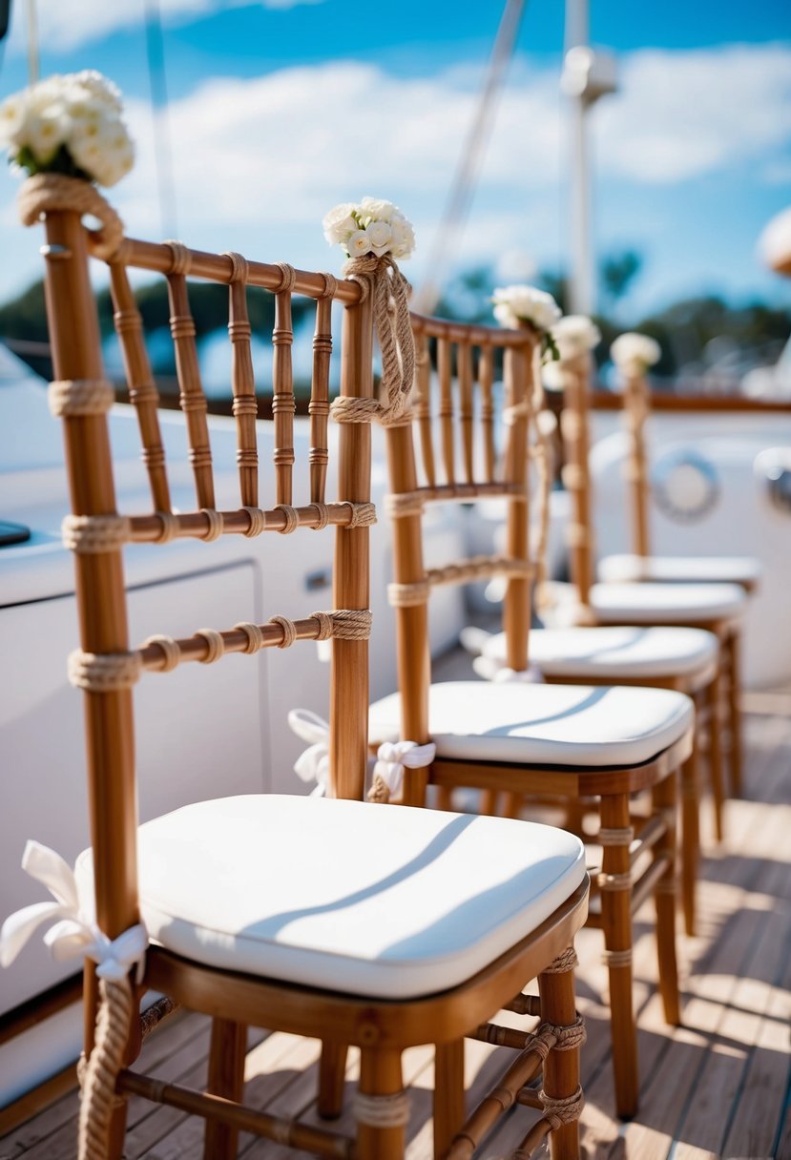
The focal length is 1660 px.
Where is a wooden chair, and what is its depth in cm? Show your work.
Location: (527, 715)
Opposite edges: (416, 316), (631, 1110)
Size in pixels = √((631 − 416)² + (1110 − 316)²) = 823 px
Real size ≈ 86.0 cm
Distance = focal length × real size / size in pixels = 1660 × 86.0 / 823 = 173.5 cm
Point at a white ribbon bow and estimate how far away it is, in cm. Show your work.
Location: (316, 752)
Opposite edges: (305, 709), (321, 796)
Size in pixels = √((321 − 305)² + (796 − 709)²) = 88 px
Real size ≈ 8.5 cm
Distance = focal length × real size / size in pixels = 1660 × 8.5 / 88 = 160.3 cm
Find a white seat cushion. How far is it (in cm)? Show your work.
Location: (345, 889)
Opposite edges: (78, 879), (572, 892)
Size in pixels = √((572 − 78)² + (892 − 879)²) = 494 px
Real size ≈ 38.3 cm
Distance = focal length × real size / size in pixels = 1660 × 38.3 / 494 = 128.7 cm
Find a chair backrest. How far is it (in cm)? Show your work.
Location: (199, 522)
Opposite edges: (124, 928), (205, 256)
Size in pixels = √((205 − 124)² + (928 − 256)²) = 677 px
Real size ≈ 52.9 cm
Distance = focal length × real size / size in pixels = 1660 × 52.9 / 677 = 129.7 cm
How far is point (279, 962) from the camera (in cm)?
121.1
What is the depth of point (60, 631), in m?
1.765
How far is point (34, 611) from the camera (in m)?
1.731
